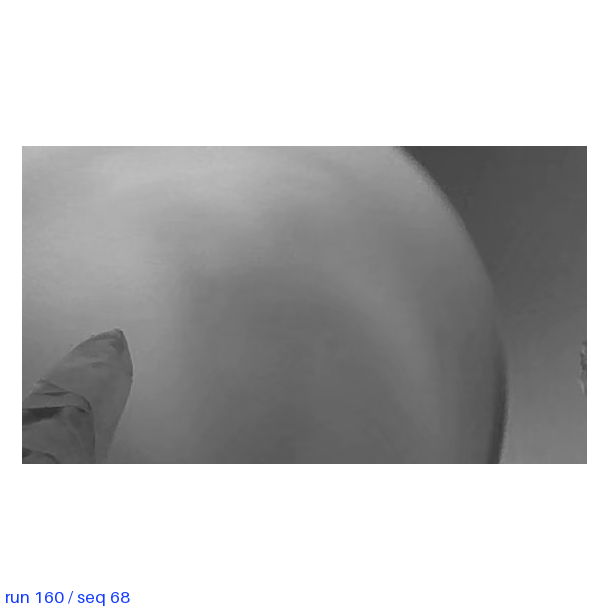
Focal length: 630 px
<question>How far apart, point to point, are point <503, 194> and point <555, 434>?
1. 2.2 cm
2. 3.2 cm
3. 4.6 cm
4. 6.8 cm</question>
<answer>4.</answer>
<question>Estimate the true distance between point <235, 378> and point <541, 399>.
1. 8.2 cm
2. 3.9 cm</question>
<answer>1.</answer>
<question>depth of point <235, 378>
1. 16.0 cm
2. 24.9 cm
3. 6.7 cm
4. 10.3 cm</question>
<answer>1.</answer>
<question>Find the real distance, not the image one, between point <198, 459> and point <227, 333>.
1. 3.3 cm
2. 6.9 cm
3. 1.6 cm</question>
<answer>1.</answer>
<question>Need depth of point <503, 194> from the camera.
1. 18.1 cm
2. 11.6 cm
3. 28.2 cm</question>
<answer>1.</answer>
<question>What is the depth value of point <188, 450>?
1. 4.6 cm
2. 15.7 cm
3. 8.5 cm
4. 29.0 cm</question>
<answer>2.</answer>
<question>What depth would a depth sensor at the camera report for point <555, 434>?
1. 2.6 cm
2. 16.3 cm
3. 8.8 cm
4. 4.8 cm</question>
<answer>2.</answer>
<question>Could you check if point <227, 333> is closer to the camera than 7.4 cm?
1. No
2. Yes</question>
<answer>1.</answer>
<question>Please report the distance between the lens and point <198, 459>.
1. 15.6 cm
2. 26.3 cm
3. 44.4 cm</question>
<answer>1.</answer>
